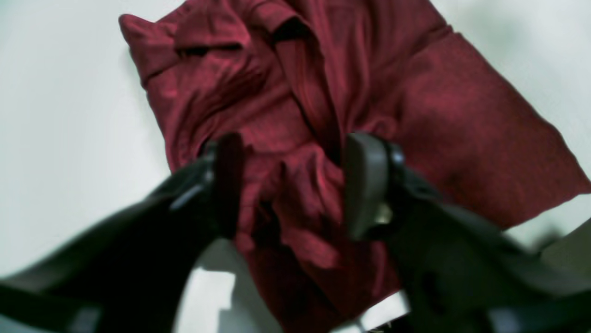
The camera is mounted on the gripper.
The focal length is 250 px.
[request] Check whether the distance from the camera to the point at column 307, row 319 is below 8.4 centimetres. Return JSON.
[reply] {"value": false}
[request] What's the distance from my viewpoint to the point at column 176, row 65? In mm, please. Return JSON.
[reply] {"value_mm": 164}
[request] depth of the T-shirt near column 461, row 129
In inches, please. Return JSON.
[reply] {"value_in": 5.4}
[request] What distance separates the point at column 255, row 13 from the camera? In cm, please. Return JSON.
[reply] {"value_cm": 15.3}
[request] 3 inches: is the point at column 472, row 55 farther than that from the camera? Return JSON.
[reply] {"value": true}
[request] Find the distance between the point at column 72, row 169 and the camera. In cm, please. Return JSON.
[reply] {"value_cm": 18.6}
